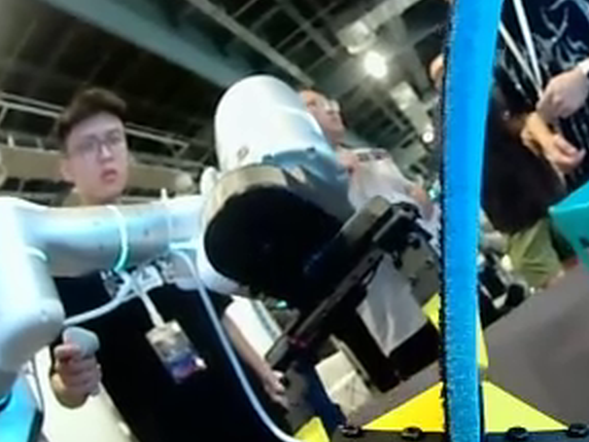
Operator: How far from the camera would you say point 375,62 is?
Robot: about 21.6ft
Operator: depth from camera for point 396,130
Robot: about 22.6ft
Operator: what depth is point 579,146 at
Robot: about 2.5ft
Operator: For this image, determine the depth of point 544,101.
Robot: about 2.5ft
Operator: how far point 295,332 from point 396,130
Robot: about 23.0ft
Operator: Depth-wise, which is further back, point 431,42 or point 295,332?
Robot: point 431,42
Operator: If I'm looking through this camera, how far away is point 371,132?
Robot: about 23.1ft
